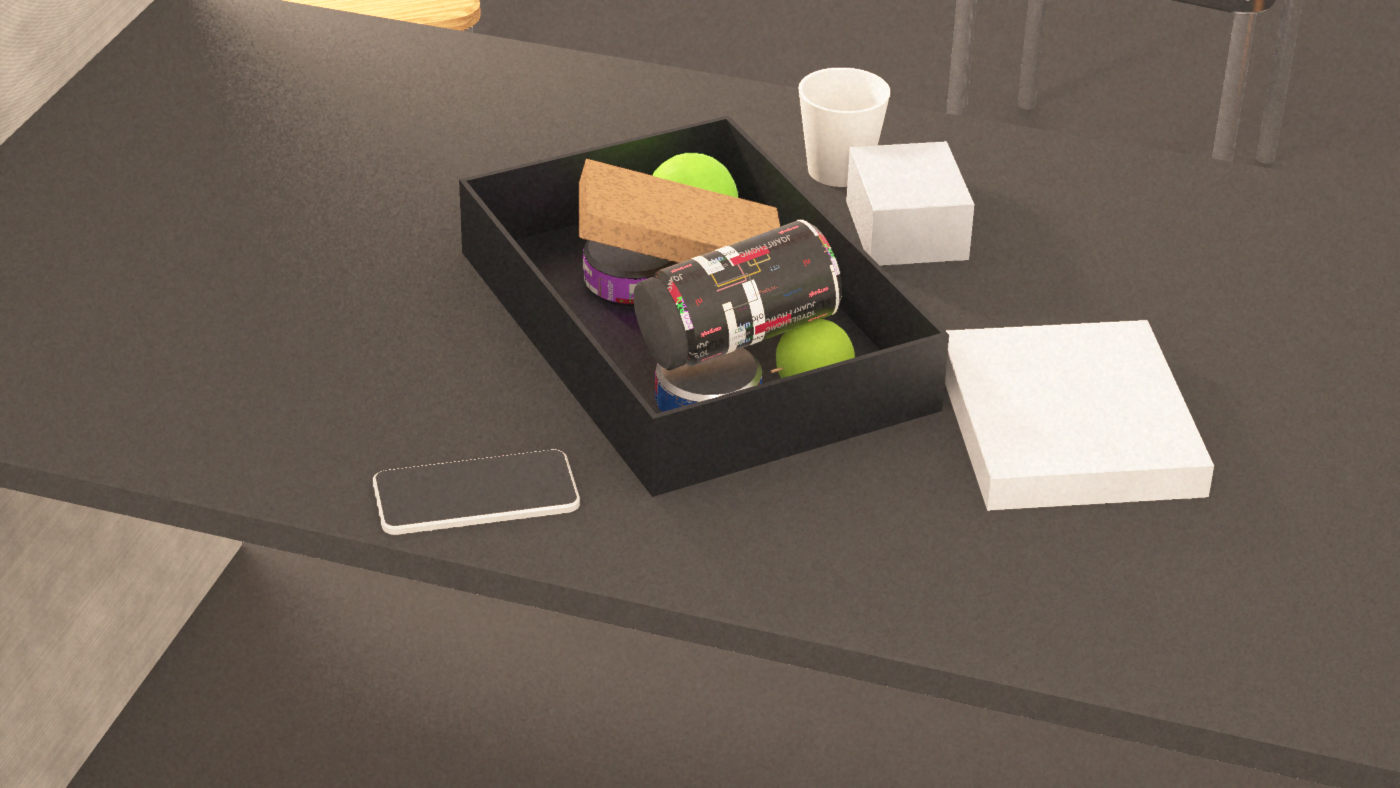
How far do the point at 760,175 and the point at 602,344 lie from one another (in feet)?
0.783

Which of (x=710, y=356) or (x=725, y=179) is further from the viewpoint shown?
(x=725, y=179)

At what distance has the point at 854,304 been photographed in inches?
84.38

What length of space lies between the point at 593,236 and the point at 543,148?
34.4cm

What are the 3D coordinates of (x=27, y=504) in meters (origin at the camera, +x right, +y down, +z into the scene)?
(-0.672, 0.110, 2.551)

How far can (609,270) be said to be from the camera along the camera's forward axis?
2149 mm

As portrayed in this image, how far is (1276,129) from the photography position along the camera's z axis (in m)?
3.836

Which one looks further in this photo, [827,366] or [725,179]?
[725,179]

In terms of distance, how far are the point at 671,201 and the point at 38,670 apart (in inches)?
37.41

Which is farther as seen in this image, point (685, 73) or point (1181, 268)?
point (685, 73)

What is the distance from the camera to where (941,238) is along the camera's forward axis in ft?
7.288

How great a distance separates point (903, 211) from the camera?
7.215 ft

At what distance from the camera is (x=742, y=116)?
243.5 cm

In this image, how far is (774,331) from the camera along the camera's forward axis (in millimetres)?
2003

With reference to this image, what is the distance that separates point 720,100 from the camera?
2.459 m

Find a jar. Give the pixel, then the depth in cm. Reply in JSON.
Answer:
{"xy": [738, 295], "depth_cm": 197.3}

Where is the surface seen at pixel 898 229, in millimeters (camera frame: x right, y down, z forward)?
(172, -142, 2209)

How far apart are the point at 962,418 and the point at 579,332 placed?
311 millimetres
